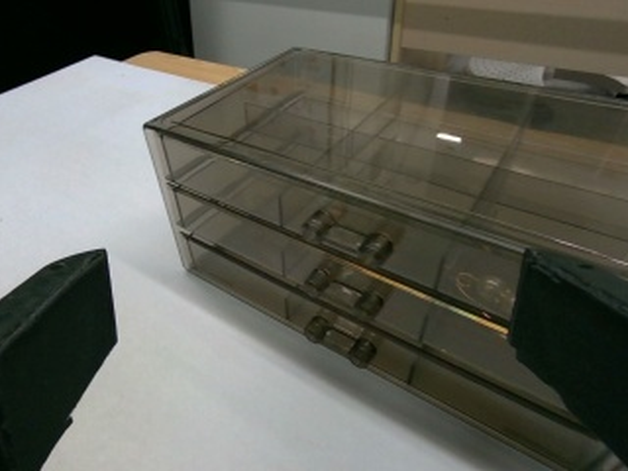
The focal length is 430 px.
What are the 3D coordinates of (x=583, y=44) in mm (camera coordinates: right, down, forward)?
(636, -454, 1069)

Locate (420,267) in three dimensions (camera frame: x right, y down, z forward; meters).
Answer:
(0.040, 0.012, 0.164)

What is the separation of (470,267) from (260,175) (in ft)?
0.299

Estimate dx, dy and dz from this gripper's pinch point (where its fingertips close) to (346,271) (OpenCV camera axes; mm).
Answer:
(15, 9, 75)

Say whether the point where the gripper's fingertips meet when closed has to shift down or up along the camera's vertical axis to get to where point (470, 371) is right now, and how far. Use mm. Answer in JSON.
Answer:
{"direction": "down", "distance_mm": 50}

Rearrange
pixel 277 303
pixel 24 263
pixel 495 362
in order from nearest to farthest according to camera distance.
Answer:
pixel 495 362 < pixel 277 303 < pixel 24 263

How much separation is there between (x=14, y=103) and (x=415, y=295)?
55.0 cm

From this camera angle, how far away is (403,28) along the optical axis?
122.9cm

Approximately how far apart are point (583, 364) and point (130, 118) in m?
0.465

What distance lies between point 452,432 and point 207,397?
11.6 cm

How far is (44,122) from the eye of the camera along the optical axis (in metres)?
0.444

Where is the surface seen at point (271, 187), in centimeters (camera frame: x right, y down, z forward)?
(-1.9, -2.1, 18.4)

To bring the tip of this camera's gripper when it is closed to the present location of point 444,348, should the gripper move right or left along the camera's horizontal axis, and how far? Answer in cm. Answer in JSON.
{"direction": "right", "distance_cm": 5.6}

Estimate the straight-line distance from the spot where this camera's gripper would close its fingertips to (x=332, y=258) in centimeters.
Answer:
7.5

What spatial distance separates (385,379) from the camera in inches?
8.53

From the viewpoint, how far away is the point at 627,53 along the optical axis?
1051 millimetres

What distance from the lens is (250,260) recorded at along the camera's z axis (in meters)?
0.224

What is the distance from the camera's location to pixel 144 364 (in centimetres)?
22.2

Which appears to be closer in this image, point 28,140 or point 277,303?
point 277,303

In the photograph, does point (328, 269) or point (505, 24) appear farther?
point (505, 24)

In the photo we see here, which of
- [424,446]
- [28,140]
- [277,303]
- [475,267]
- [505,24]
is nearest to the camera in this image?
[475,267]

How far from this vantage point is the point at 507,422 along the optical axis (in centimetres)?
18.9

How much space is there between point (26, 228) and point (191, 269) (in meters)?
0.151

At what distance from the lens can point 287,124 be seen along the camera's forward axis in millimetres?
291

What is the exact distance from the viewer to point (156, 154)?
215mm

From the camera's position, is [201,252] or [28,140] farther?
[28,140]

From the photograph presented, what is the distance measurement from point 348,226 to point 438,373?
81mm
